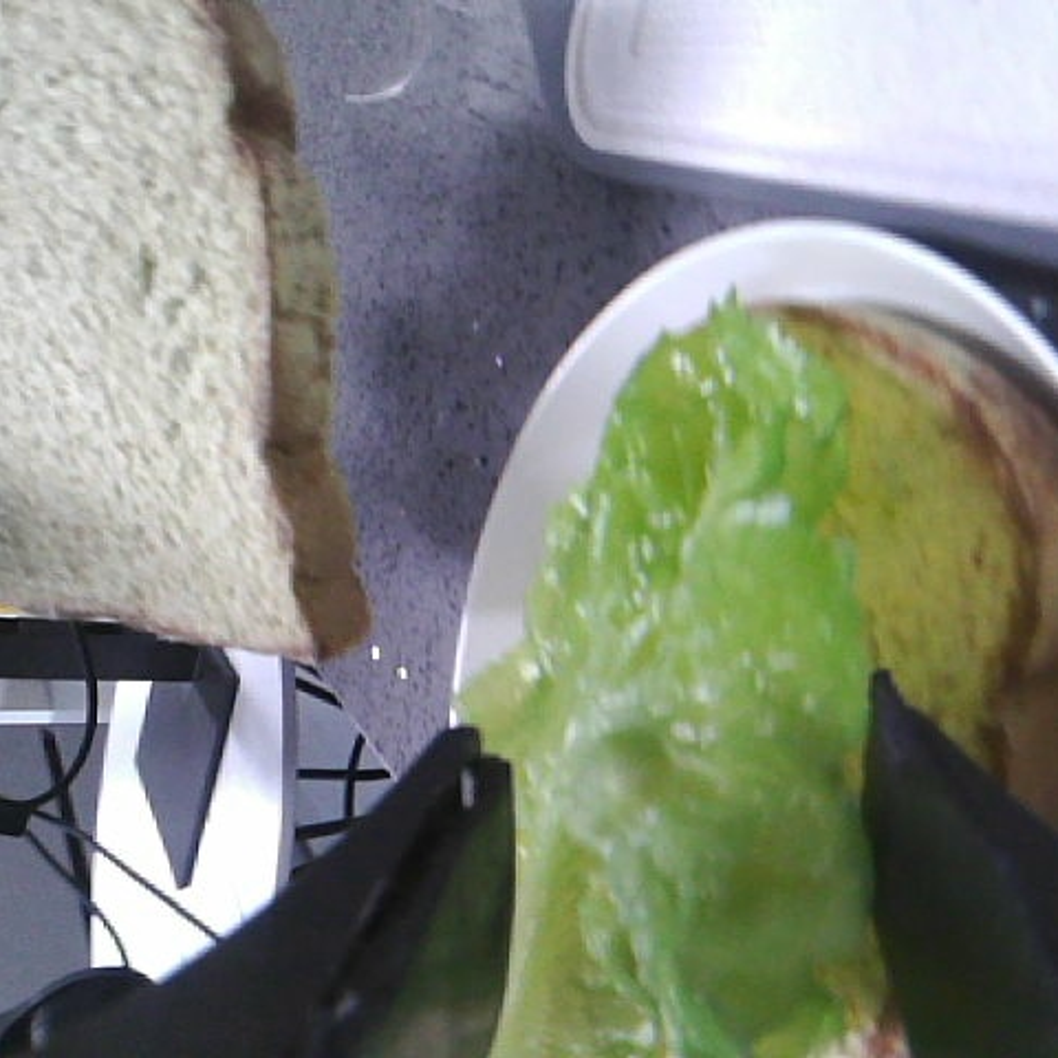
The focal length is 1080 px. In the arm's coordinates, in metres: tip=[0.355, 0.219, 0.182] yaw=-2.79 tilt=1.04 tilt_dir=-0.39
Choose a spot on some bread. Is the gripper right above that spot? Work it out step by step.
Bread: pixel (153, 486)
Where the gripper would land: (727, 801)
Error right in the picture ≈ -0.134 m
Error up in the picture ≈ 0.064 m
Picture right, in the arm's axes = (cos(yaw), sin(yaw)) = (cos(-2.79), sin(-2.79)) = (-0.939, -0.344)
Picture up, in the arm's axes = (-sin(yaw), cos(yaw)) = (0.344, -0.939)
Move = error right × picture right + error up × picture up = -0.134 × (-0.939, -0.344) + 0.064 × (0.344, -0.939) = (0.148, -0.014) m
Goal = tip + move = (0.355, 0.219) + (0.148, -0.014) = (0.503, 0.205) m
Distance to move = √(0.148² + (-0.014)²) = 0.149 m
Lined up (within 0.02 m)? 0.149 ≥ 0.02, so no
